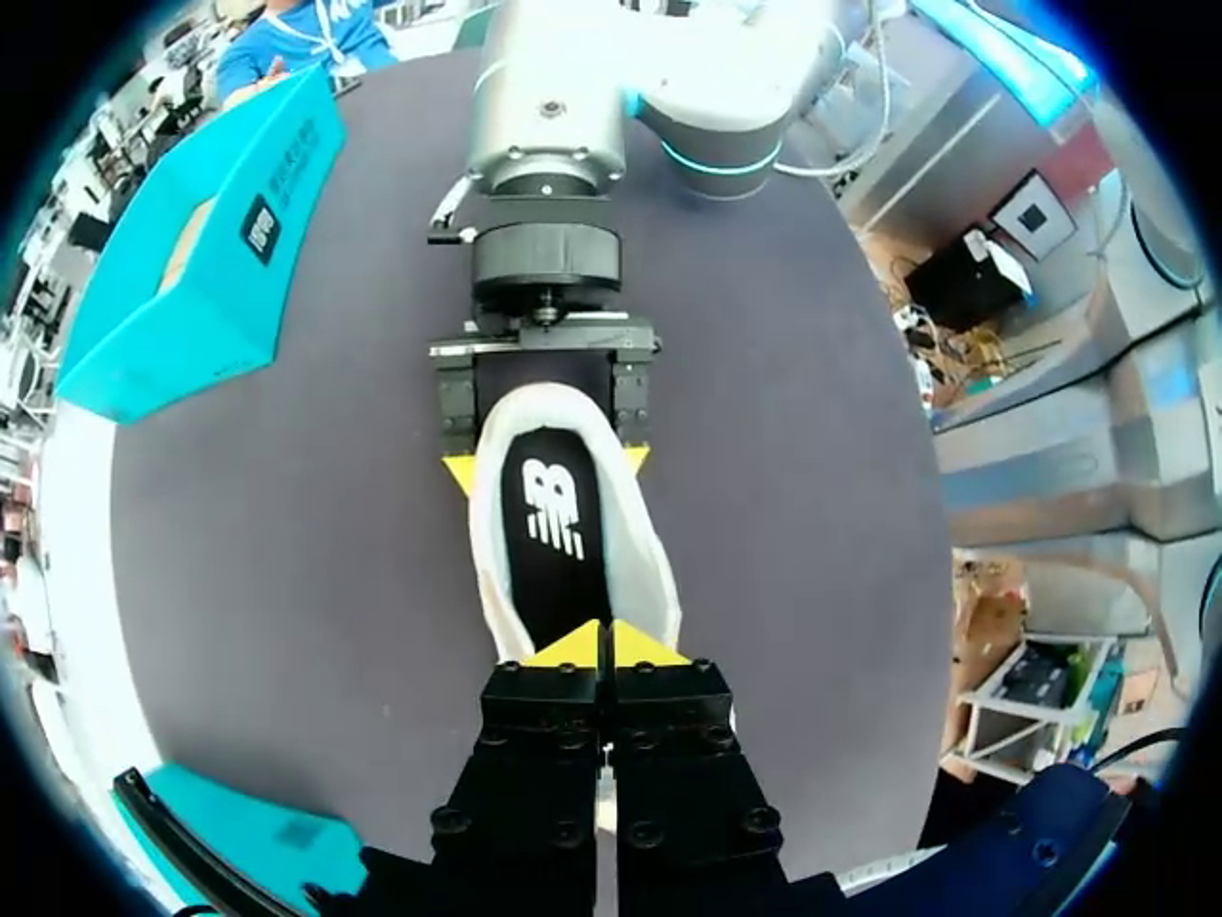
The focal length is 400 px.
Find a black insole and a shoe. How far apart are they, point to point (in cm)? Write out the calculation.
Black insole: pixel (548, 482), depth ≈ 23.7 cm
Shoe: pixel (566, 549), depth ≈ 23.2 cm
Offset in the image plane ≈ 4.0 cm
Depth offset = 23.7 - 23.2 = 0.5 cm
Straight-line distance = √(offset in the image plane² + depth offset²) = √(4.0² + 0.5²) = 4.0 cm
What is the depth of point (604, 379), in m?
0.295
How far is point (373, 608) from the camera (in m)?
0.239
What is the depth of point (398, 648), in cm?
23.6
